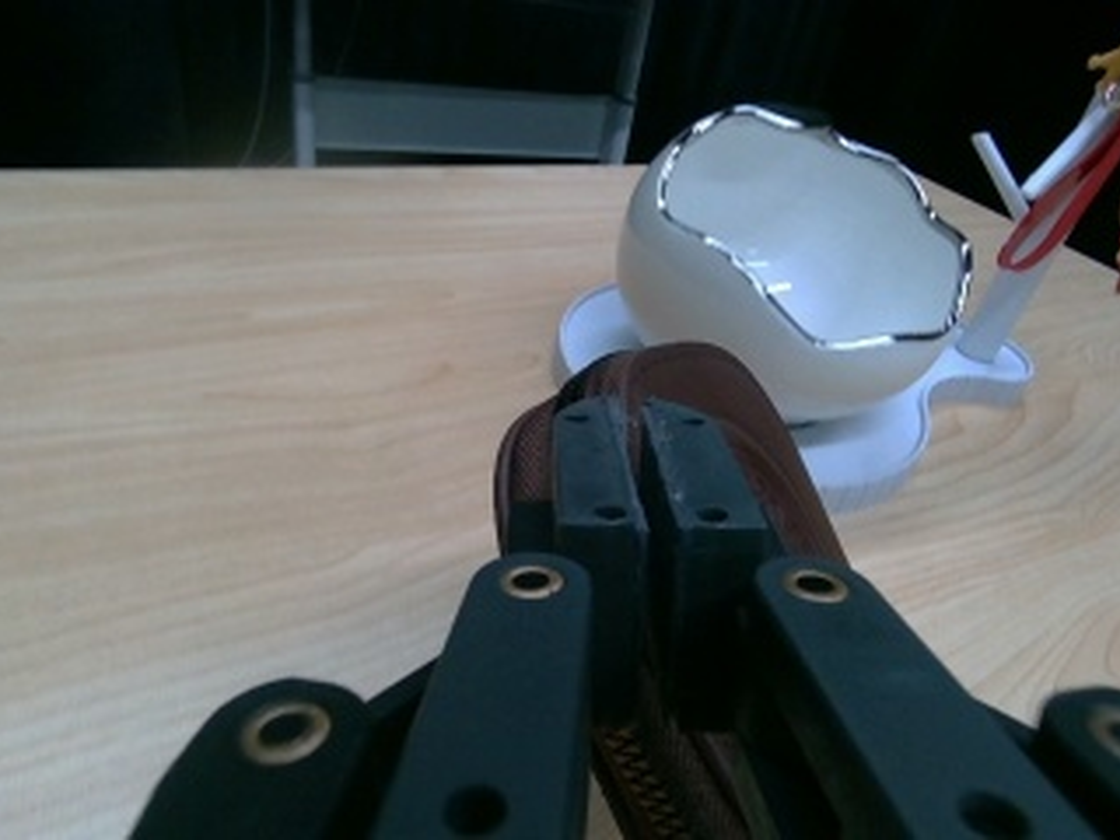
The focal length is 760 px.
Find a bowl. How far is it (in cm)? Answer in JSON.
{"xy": [792, 253], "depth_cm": 34.8}
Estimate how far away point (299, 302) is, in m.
0.355
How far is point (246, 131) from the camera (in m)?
1.646
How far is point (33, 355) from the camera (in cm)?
29.3
